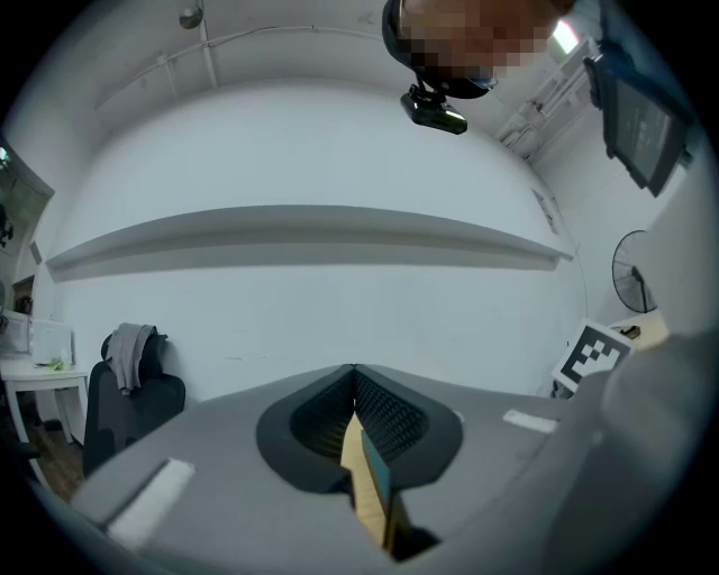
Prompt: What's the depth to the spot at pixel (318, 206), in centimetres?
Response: approx. 55.5 cm

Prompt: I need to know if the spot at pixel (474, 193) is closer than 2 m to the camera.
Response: yes

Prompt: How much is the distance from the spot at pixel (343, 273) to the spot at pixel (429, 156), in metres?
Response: approx. 0.851 m

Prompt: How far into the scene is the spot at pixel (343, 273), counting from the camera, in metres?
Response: approx. 0.688 m

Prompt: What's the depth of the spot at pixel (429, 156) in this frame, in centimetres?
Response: approx. 79.0 cm

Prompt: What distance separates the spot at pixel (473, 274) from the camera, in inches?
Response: approx. 33.7 in

